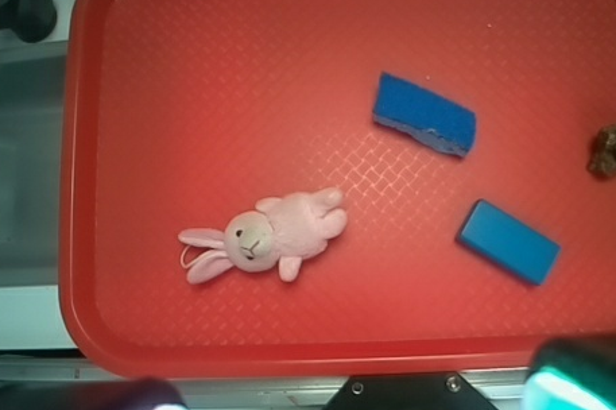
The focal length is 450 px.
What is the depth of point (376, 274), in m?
0.300
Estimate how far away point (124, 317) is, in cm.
29.7
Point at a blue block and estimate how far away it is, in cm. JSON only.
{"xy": [510, 243], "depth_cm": 29.1}
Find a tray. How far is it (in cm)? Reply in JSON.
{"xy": [202, 53], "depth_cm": 31.5}
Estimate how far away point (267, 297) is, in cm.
29.8
